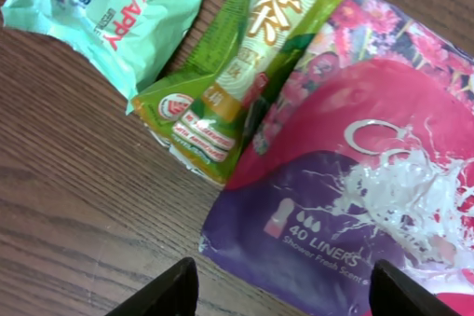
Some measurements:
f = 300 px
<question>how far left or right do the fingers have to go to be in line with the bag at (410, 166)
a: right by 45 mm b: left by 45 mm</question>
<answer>a</answer>
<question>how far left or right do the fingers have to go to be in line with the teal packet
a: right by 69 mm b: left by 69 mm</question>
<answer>b</answer>
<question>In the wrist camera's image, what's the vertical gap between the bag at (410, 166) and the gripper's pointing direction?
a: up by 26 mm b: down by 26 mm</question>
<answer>a</answer>
